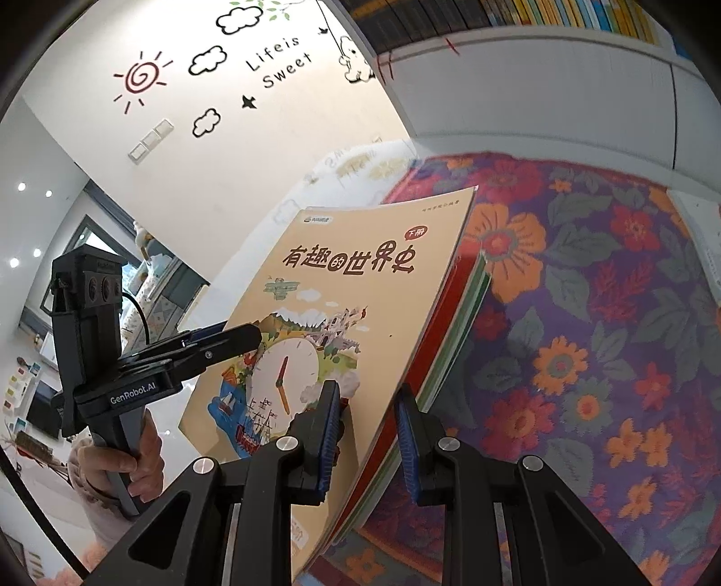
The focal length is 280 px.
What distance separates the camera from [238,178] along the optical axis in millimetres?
1223

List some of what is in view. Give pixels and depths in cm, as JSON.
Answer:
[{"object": "floral rug", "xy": [586, 315], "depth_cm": 15.9}]

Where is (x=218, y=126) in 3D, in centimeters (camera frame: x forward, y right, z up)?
(103.6, -74.9, 100.0)

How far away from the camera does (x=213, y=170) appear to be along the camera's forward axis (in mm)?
1125

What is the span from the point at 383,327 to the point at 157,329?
5.398 ft

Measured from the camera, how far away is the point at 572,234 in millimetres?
193

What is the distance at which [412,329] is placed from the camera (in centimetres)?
12.8

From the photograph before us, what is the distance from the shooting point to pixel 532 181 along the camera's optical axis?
247 millimetres

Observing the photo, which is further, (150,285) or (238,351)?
(150,285)

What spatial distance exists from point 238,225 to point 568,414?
5.058 feet

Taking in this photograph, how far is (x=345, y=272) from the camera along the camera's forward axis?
0.175m

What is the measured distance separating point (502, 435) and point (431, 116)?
1.659 feet

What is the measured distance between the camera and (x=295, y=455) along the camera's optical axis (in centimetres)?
7.7

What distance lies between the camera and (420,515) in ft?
0.490

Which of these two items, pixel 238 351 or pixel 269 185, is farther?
pixel 269 185

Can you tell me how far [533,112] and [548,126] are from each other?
3.1 centimetres

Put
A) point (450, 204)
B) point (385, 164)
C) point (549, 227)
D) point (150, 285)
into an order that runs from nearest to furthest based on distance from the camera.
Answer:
point (450, 204)
point (549, 227)
point (385, 164)
point (150, 285)

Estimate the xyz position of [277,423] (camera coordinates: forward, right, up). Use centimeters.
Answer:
(15.3, -5.1, -6.2)
